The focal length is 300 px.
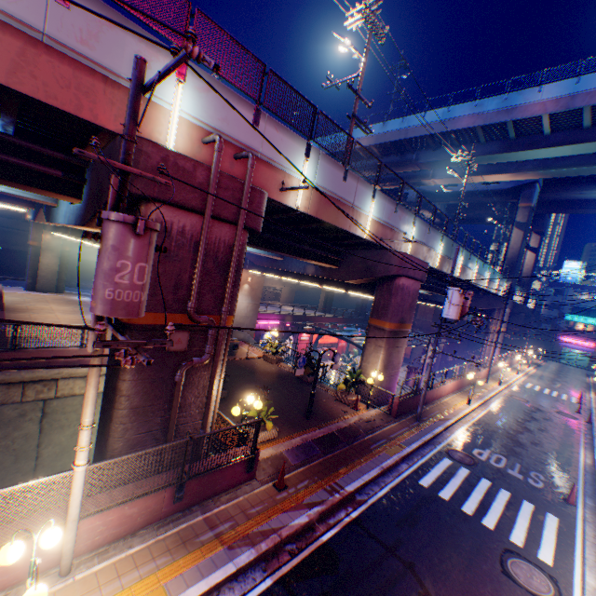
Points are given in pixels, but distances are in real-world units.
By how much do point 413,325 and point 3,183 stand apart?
59328mm

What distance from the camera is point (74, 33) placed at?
6.34m

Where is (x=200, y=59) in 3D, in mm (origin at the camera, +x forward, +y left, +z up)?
(3521, 1150, 2823)

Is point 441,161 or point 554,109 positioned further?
point 441,161

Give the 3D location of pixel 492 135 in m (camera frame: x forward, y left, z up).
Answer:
(30.69, -19.99, 16.73)

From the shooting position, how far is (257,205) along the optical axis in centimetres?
944

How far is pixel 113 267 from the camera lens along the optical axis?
4.58 m

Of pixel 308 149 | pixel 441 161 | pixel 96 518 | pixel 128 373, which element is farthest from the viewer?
pixel 441 161

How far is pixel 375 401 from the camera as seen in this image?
1825 cm

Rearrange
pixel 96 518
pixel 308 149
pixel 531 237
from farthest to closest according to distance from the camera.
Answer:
pixel 531 237 > pixel 308 149 > pixel 96 518

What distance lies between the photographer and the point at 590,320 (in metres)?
57.4

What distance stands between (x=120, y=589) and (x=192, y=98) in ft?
37.9

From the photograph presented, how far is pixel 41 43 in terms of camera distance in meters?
6.06

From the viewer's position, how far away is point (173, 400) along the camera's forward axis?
8562 mm

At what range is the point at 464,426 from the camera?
18078 mm

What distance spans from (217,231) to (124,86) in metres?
3.95

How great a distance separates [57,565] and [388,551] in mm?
7894

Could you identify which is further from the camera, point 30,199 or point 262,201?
point 30,199

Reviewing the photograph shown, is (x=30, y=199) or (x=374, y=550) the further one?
(x=30, y=199)

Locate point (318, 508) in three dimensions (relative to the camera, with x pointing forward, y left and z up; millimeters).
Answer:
(9016, -634, -6381)

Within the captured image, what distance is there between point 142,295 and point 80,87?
17.8ft

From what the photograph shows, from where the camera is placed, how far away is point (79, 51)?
6.46 m

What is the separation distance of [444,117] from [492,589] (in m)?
37.1
